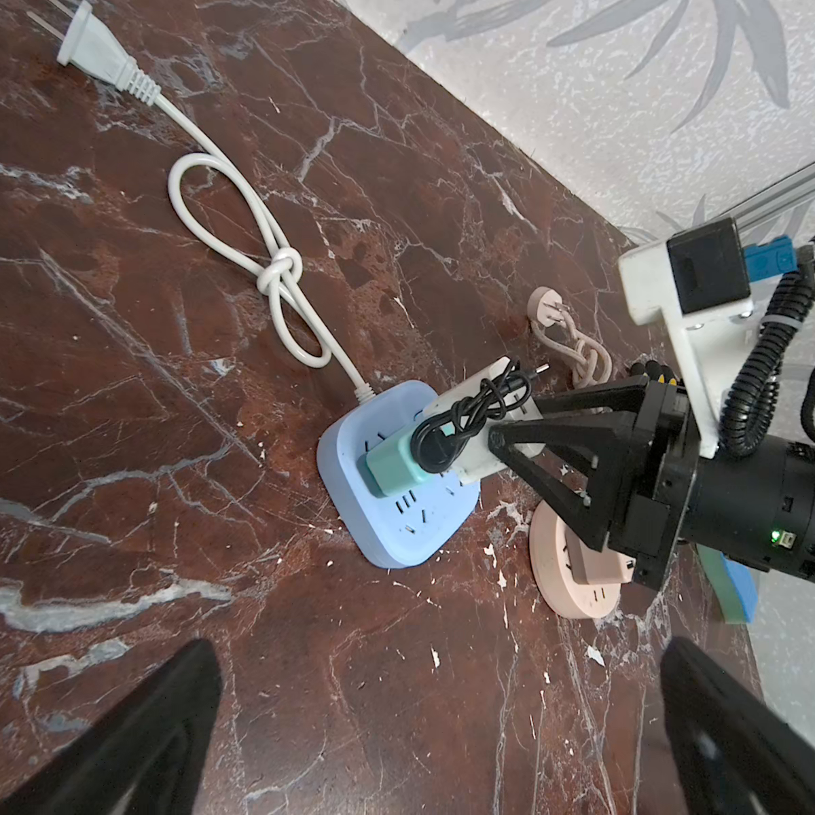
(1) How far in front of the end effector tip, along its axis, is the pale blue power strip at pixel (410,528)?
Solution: about 15.5 cm
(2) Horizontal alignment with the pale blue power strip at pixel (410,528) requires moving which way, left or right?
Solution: left
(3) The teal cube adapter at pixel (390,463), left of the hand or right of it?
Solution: left
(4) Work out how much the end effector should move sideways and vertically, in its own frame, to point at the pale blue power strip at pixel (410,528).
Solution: 1.7 cm left, then 10.0 cm down
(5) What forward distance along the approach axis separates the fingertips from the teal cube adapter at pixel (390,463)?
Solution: about 14.1 cm
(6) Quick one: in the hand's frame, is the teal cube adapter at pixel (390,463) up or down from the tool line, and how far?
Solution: 4.7 cm down
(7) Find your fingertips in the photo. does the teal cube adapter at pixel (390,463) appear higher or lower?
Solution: higher
